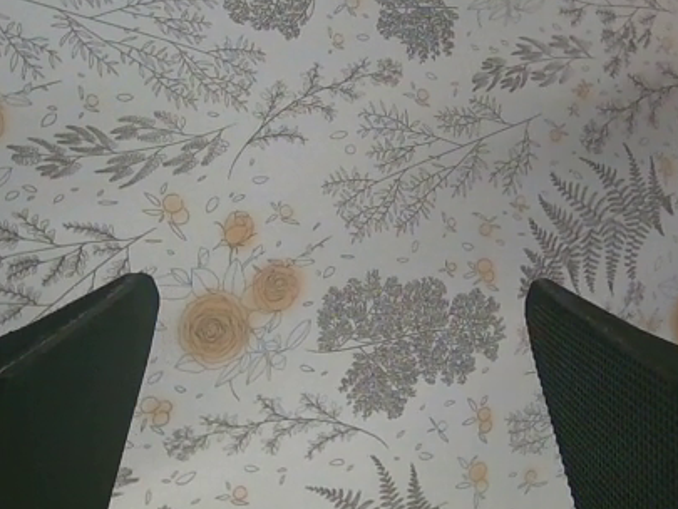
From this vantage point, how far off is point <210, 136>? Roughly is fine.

36 cm

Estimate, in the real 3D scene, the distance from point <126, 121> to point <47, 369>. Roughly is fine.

27 cm

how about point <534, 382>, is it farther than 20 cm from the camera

yes

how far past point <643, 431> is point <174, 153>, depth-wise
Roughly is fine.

26 cm

